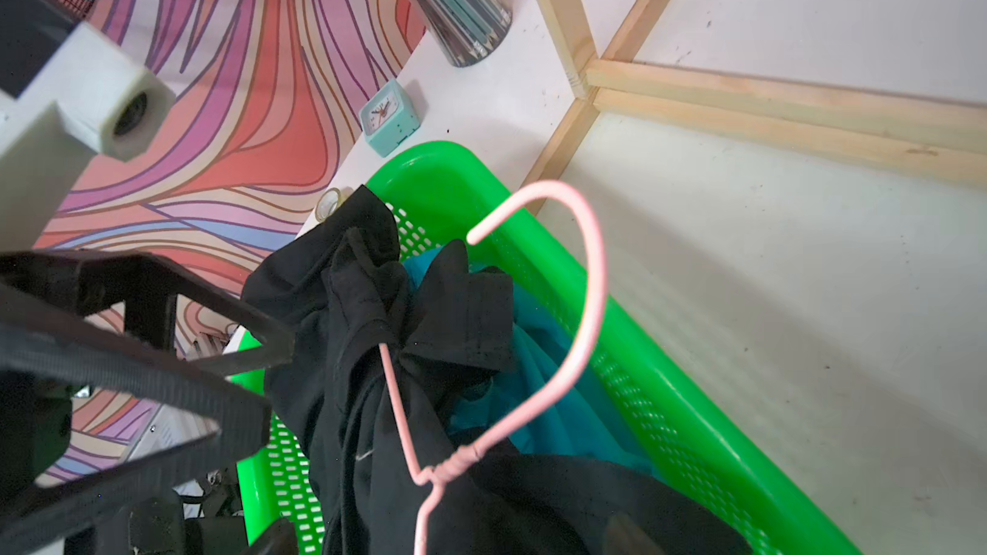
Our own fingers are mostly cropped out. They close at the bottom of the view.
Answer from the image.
### how far the green basket at <741, 466> from gripper fingers
0.116 m

